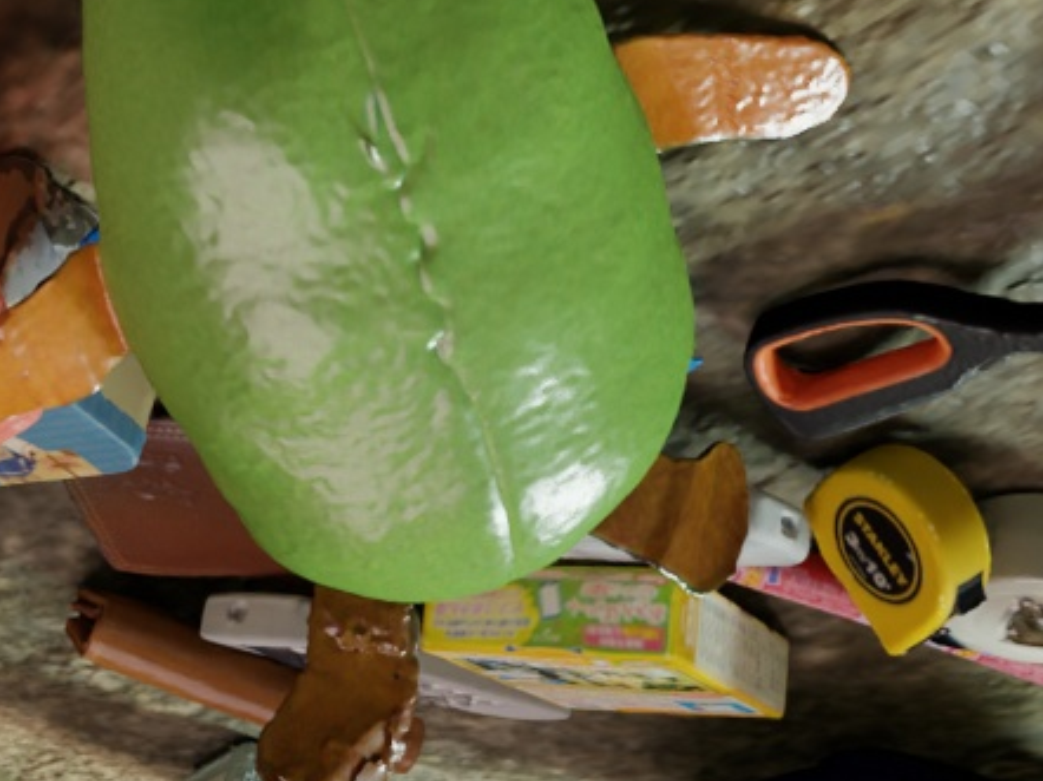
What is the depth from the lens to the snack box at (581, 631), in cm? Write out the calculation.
Opposite edges: (421, 631), (787, 645)
True size across the view ≈ 12.5 cm
Apparent size = √((787 − 421)² + (645 − 631)²) = 366 px
Focal length ≈ 2170 px
Depth = focal length × true size ÷ apparent size = 2170 × 12.5 ÷ 366 = 74.1 cm
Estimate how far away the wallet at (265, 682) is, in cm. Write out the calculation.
Opposite edges: (70, 614), (419, 748)
True size across the view ≈ 14.5 cm
Apparent size = √((419 − 70)² + (748 − 614)²) = 374 px
Depth = focal length × true size ÷ apparent size = 2170 × 14.5 ÷ 374 = 84.1 cm
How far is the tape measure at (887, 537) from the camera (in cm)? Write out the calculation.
Opposite edges: (853, 457), (961, 613)
True size across the view ≈ 5.7 cm
Apparent size = √((961 − 853)² + (613 − 457)²) = 190 px
Depth = focal length × true size ÷ apparent size = 2170 × 5.7 ÷ 190 = 65.1 cm
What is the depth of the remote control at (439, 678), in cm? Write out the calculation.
Opposite edges: (204, 606), (568, 711)
True size across the view ≈ 14.1 cm
Apparent size = √((568 − 204)² + (711 − 606)²) = 379 px
Depth = focal length × true size ÷ apparent size = 2170 × 14.1 ÷ 379 = 80.7 cm
